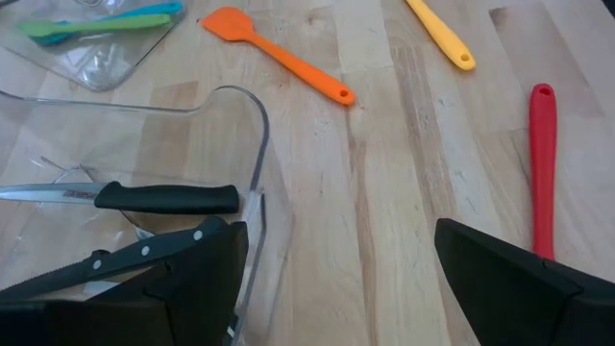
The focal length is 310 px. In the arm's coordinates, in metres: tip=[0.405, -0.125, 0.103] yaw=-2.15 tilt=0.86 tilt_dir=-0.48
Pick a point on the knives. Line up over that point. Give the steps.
Knives: pixel (144, 198)
Where the gripper would land: (345, 282)
Gap right in the image ≈ -0.137 m
Gap up in the image ≈ 0.056 m
Image right, in the arm's axes = (cos(yaw), sin(yaw)) = (cos(-2.15), sin(-2.15)) = (-0.547, -0.837)
Image up, in the arm's axes = (-sin(yaw), cos(yaw)) = (0.837, -0.547)
Move = gap right × image right + gap up × image up = -0.137 × (-0.547, -0.837) + 0.056 × (0.837, -0.547) = (0.122, 0.084) m
Target = tip + move = (0.405, -0.125) + (0.122, 0.084) = (0.527, -0.041) m
Length of the move = √(0.122² + 0.084²) = 0.148 m
Already lined up (within 0.02 m)? 0.148 ≥ 0.02, so no
